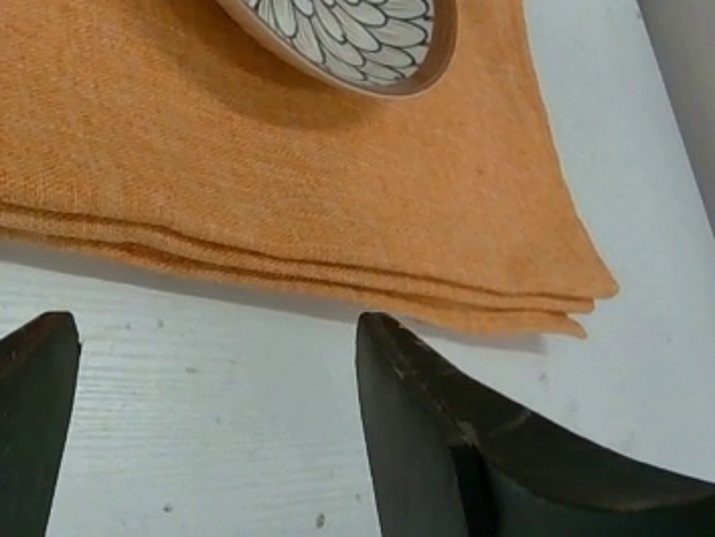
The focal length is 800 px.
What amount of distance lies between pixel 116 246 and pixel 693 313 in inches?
21.61

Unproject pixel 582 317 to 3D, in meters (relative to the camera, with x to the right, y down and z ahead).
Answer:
(0.140, 0.030, 0.522)

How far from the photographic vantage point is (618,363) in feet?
1.774

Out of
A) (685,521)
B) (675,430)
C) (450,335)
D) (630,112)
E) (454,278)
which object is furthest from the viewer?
(630,112)

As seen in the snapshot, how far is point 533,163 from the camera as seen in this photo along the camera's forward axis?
0.497 meters

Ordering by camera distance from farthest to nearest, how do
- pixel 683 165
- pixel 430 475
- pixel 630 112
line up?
pixel 683 165 > pixel 630 112 > pixel 430 475

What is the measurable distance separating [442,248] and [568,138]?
25.7cm

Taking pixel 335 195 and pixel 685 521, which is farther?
pixel 335 195

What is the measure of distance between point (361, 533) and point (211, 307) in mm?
109

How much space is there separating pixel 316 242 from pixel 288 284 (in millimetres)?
21

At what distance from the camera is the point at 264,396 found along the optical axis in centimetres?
30.2

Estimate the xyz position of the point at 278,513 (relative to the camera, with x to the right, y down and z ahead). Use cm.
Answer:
(-2.9, 8.9, 29.0)

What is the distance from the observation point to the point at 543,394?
45.7 centimetres

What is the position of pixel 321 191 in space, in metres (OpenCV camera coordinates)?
(-0.016, -0.033, 0.338)

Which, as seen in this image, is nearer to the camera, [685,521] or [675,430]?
[685,521]

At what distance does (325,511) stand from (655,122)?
0.588m

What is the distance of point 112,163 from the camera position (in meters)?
0.250

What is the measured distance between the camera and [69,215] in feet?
0.775

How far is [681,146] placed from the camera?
802 mm

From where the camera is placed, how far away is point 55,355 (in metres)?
0.129

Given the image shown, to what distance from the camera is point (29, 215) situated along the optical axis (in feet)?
0.740

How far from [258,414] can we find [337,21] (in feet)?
0.669
